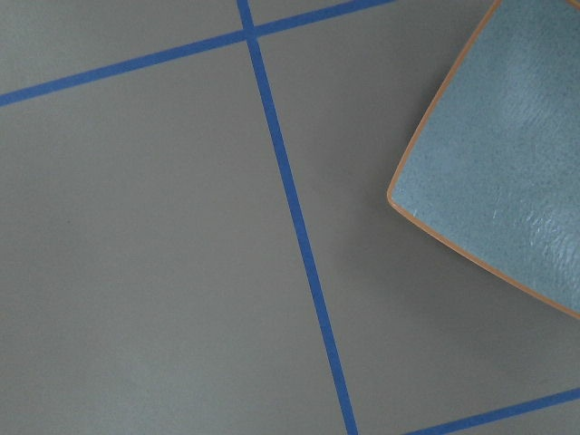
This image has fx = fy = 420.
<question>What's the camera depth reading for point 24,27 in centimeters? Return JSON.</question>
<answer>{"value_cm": 38.6}</answer>
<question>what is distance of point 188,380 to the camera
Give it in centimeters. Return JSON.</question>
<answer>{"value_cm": 40.1}</answer>
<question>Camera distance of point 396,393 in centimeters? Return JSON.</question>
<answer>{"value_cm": 40.1}</answer>
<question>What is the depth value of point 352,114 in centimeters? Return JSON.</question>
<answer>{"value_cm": 38.9}</answer>
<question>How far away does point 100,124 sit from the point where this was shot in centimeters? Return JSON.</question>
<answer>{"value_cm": 39.1}</answer>
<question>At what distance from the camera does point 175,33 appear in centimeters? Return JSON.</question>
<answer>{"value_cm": 38.6}</answer>
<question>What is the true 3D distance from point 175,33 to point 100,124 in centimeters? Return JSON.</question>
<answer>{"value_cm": 10.9}</answer>
